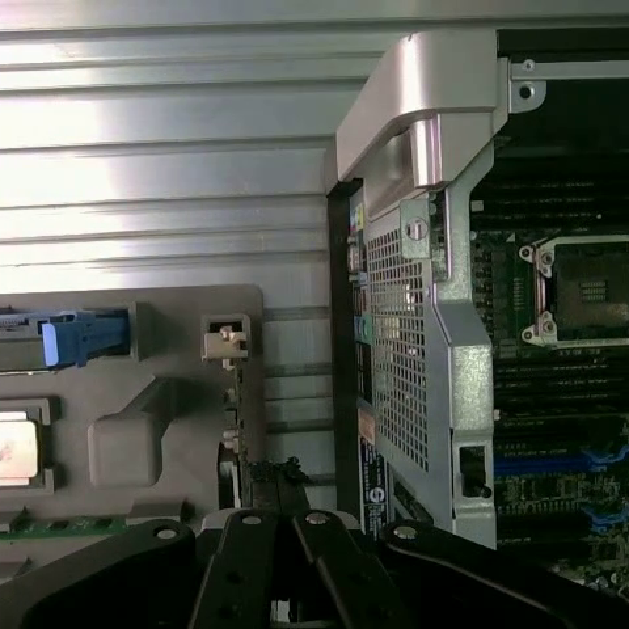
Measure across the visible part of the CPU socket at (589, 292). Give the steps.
Physical size ~ 7.5 cm
Edge pixels: (588, 236), (591, 346)
Apparent size = sqrt((591 - 588)**2 + (346 - 236)**2) = 110 px
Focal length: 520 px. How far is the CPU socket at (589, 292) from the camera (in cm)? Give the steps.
Distance = focal length * physical size / apparent size = 520 * 7.5 / 110 = 35.5 cm
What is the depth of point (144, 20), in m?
0.353
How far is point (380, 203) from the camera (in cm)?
28.4
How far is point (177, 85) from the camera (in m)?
0.355
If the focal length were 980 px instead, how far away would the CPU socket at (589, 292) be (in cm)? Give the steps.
Distance = focal length * physical size / apparent size = 980 * 7.5 / 110 = 66.8 cm
